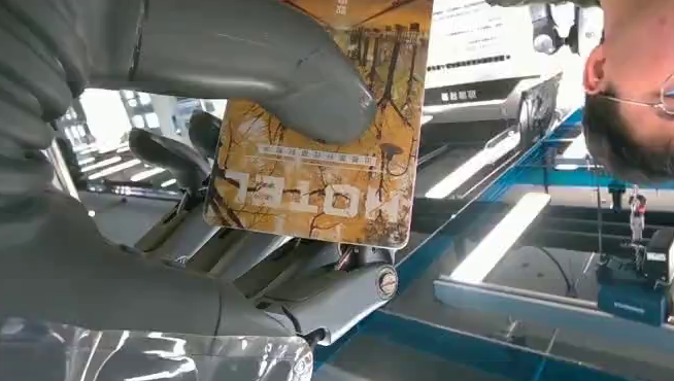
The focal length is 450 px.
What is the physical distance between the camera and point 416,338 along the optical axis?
249.4cm

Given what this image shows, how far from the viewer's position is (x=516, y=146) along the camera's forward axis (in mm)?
4768

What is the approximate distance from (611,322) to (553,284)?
0.939m

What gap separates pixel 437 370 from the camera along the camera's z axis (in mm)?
2404

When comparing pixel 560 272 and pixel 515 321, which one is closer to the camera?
pixel 515 321

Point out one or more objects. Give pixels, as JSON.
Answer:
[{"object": "hotel card", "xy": [326, 202]}]

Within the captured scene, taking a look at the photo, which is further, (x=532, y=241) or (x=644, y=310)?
(x=532, y=241)

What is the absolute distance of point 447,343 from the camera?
2357mm

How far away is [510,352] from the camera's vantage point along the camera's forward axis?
211.5 centimetres

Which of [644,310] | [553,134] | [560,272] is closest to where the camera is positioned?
[644,310]

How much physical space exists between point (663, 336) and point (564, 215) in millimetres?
1659

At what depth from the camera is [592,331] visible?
2186 millimetres

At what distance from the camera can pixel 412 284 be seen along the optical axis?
312.4cm

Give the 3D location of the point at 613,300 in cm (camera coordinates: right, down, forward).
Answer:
(123.2, 48.9, 191.2)

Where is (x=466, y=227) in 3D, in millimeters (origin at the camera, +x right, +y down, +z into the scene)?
(1140, 321, 3863)

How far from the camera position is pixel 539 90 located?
15.863ft

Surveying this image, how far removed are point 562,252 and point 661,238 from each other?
158.8 cm

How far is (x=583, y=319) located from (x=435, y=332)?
2.479 feet
